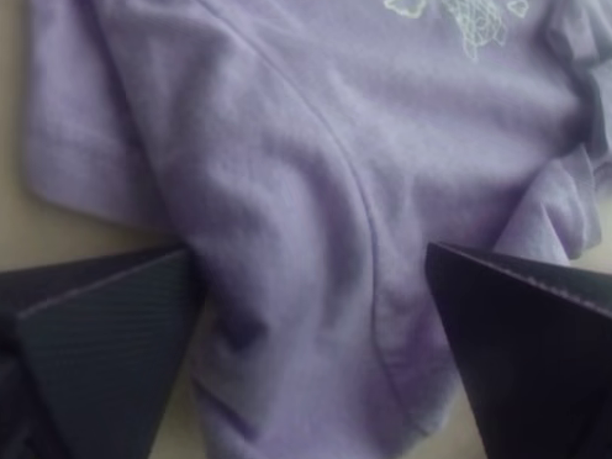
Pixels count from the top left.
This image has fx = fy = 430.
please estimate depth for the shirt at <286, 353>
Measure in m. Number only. 0.117
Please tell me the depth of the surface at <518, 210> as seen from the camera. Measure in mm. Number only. 156
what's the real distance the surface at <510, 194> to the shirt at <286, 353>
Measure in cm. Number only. 11.4
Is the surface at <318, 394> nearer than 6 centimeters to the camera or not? No.
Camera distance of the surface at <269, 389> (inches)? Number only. 4.5
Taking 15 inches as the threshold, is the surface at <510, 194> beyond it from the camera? No.
